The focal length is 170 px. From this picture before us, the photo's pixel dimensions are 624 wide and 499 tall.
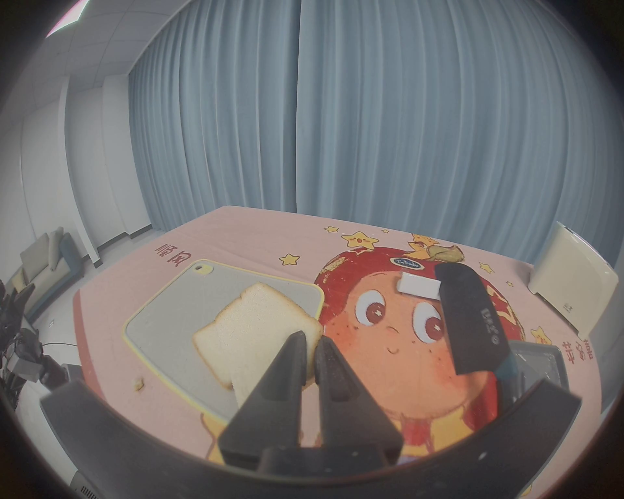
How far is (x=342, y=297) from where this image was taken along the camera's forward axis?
0.228 metres

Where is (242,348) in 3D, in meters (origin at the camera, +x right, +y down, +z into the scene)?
(-0.042, 0.060, 0.089)

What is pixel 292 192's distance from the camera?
102.1cm

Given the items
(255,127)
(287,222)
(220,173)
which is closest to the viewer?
(287,222)

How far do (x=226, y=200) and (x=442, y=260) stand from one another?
4.766 feet

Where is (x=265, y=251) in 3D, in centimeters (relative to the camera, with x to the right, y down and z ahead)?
(-9.1, 0.5, 32.5)

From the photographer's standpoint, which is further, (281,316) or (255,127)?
(255,127)

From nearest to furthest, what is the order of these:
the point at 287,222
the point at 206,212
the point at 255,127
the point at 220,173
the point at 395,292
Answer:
the point at 395,292 < the point at 287,222 < the point at 255,127 < the point at 220,173 < the point at 206,212

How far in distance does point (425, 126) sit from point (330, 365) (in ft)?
3.101

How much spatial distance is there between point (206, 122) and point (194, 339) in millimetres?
1548

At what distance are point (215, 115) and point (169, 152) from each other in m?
0.849

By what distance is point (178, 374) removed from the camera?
12.1 centimetres

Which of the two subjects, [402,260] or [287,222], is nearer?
[402,260]

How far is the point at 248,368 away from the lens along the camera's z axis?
0.081m

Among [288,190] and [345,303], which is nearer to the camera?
[345,303]

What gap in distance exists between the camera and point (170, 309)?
19.1 cm

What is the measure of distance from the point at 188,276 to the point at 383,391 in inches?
12.69

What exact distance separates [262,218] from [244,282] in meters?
0.270

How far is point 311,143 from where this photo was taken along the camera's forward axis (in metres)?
0.818

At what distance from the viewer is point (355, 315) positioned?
201 mm

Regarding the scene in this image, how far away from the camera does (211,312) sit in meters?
0.196

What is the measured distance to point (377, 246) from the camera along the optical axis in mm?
346

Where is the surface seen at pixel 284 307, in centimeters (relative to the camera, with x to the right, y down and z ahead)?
(-1.7, 3.6, 10.0)
